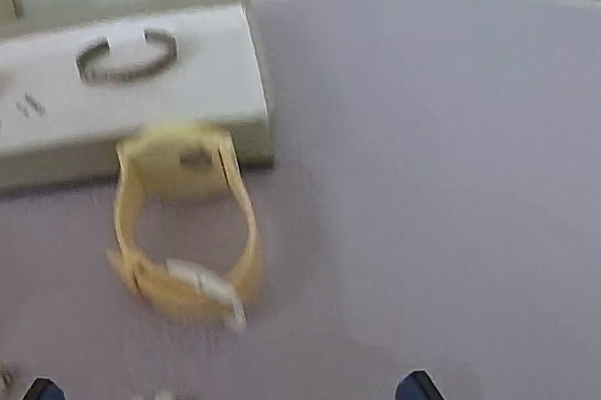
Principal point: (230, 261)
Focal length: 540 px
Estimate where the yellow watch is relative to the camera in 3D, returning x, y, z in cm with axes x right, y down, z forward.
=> (-2.3, -3.1, 20.8)
